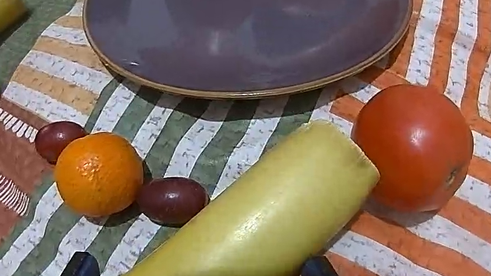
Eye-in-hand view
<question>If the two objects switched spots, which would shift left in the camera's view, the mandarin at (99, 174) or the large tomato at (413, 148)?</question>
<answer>the large tomato</answer>
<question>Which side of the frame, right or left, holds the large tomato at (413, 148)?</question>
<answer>right</answer>
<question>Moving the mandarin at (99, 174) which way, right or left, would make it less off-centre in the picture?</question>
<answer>right</answer>
